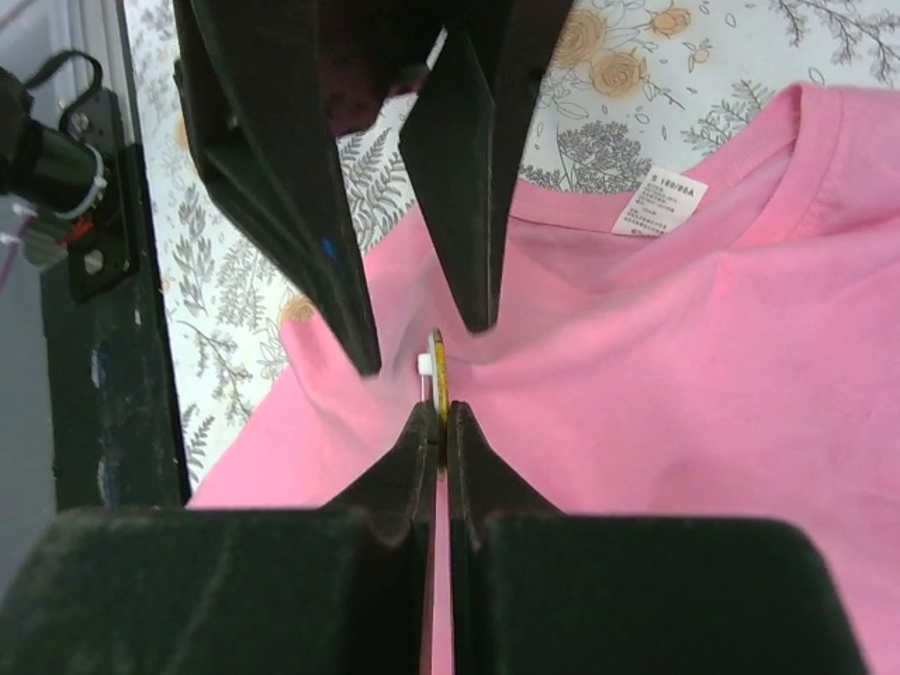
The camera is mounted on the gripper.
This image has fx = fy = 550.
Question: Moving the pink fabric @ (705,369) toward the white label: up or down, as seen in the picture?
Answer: Up

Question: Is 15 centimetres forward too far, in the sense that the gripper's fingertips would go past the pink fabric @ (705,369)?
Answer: Yes

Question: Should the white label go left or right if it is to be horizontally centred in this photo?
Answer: Left

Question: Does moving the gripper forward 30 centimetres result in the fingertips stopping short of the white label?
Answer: No

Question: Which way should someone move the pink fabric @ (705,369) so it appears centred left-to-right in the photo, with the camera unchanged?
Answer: Left

